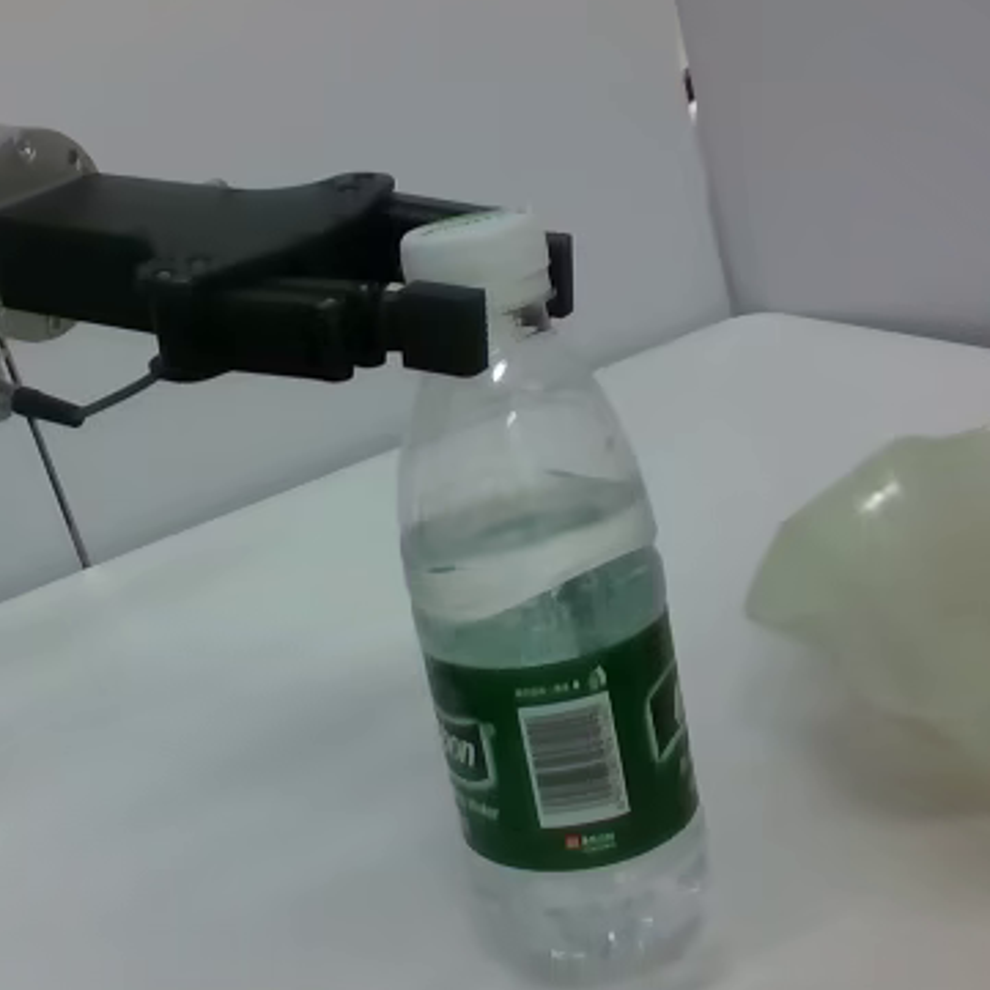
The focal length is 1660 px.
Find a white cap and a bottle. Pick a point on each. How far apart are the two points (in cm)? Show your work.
White cap: at (492, 250), depth ≈ 36.7 cm
Bottle: at (533, 571), depth ≈ 36.7 cm
Difference across the image ≈ 7.2 cm
Depth difference = 36.7 - 36.7 = 0.0 cm
Distance = √(difference across the image² + depth difference²) = √(7.2² + 0.0²) = 7.2 cm
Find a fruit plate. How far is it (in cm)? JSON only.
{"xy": [922, 566], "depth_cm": 52.4}
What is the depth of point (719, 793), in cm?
49.1
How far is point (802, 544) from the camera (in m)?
0.51
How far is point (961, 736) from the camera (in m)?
0.46
